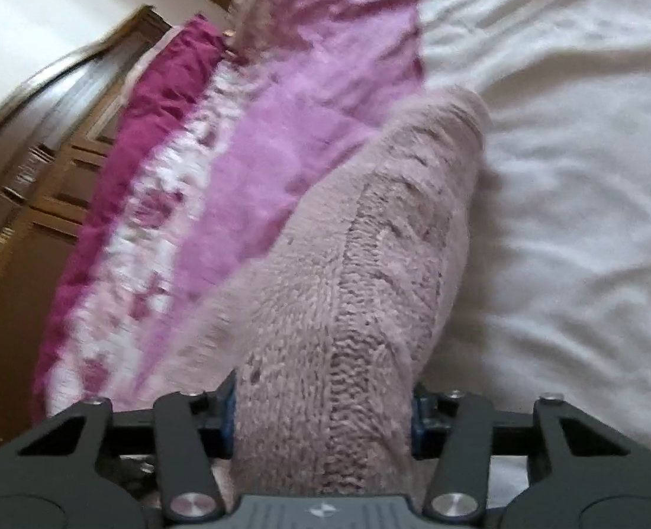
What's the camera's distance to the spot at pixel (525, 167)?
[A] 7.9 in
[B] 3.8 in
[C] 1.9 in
A
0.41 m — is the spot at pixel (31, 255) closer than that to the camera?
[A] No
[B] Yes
A
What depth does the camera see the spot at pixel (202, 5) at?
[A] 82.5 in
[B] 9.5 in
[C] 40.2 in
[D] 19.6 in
A
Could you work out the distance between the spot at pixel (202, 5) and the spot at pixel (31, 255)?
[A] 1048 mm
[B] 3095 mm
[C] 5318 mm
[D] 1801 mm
D
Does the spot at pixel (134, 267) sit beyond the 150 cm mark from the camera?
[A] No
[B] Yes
A
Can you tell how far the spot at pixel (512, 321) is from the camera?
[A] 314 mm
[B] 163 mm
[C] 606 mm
B
